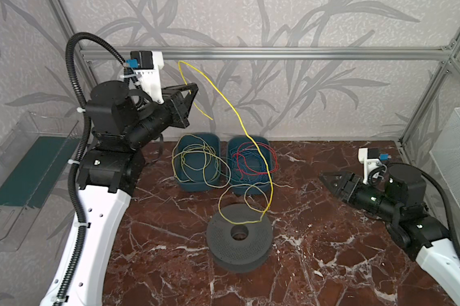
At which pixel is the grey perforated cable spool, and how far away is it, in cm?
(239, 236), 95.9 cm
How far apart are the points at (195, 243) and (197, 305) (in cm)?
18.9
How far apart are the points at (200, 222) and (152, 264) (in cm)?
19.6
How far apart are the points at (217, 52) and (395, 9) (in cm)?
76.7
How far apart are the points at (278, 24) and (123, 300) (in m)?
0.932
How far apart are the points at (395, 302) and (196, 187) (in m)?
0.713
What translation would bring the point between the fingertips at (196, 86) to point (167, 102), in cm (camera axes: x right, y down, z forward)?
-3.7, 5.1, -8.7
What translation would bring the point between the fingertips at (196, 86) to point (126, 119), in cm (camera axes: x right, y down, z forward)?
-8.2, 9.2, -15.3
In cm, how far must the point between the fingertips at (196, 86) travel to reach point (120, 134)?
21.4
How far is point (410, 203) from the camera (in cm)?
57.4
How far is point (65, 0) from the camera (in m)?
0.852
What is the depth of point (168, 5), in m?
0.875
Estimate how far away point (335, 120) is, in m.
1.218
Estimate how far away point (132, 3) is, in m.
0.865
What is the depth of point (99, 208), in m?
0.433
